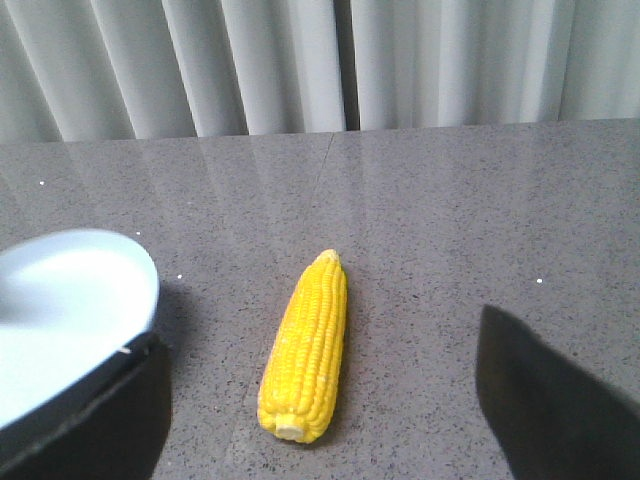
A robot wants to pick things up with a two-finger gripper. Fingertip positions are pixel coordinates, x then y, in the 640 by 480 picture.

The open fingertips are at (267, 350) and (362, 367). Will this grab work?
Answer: Yes

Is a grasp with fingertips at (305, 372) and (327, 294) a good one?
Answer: No

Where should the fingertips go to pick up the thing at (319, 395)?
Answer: [[276, 329], [360, 335]]

